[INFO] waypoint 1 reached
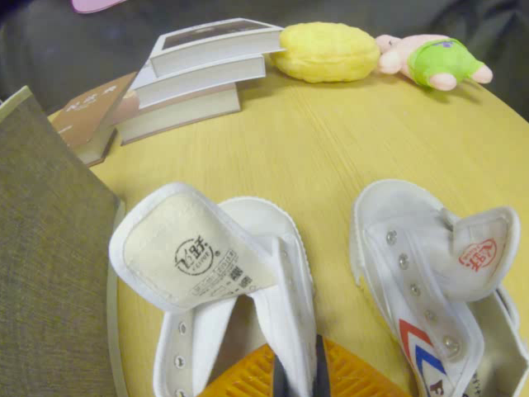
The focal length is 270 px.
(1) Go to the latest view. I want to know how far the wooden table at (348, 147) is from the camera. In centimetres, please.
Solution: around 27.5 centimeters
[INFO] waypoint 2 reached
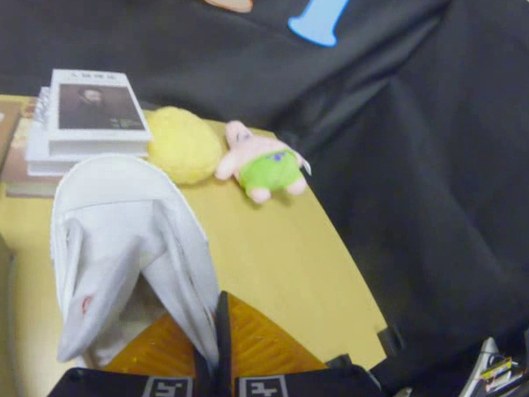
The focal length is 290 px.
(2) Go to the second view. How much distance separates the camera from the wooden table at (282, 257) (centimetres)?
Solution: around 53.9 centimeters
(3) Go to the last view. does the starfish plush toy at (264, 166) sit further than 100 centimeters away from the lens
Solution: no
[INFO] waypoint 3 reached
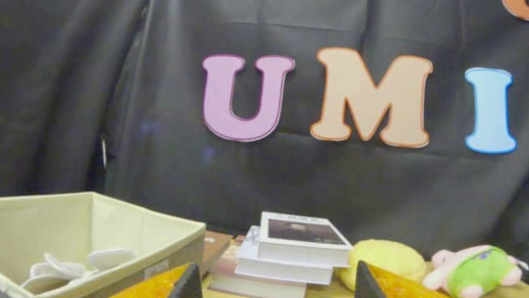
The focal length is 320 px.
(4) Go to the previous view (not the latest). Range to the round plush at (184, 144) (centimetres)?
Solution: around 49.4 centimeters
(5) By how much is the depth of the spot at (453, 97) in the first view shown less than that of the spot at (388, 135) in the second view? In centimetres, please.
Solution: 63.7 centimeters
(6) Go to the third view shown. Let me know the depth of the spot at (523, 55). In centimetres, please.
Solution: around 78.6 centimeters
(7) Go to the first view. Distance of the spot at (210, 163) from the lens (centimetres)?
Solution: around 28.8 centimeters
